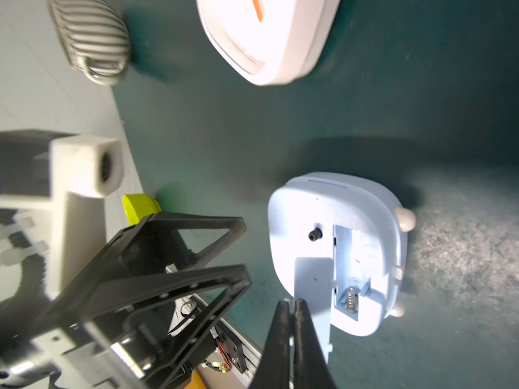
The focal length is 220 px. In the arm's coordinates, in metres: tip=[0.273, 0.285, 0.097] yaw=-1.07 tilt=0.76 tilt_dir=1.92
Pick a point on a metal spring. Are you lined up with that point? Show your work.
Metal spring: pixel (351, 300)
Going straight down, the gripper lands at: (346, 258)
Offset right in the image ≈ 0.006 m
Offset up in the image ≈ -0.026 m
Image right, in the arm's axes = (cos(yaw), sin(yaw)) = (cos(-1.07), sin(-1.07)) = (0.480, -0.877)
Image up, in the arm's axes = (-sin(yaw), cos(yaw)) = (0.877, 0.480)
Move = offset right × image right + offset up × image up = 0.006 × (0.480, -0.877) + (-0.026) × (0.877, 0.480) = (-0.020, -0.018) m
Goal = tip + move = (0.273, 0.285) + (-0.020, -0.018) = (0.253, 0.267) m
Distance to move = √((-0.020)² + (-0.018)²) = 0.027 m
Lined up (within 0.02 m)? 0.027 ≥ 0.02, so no
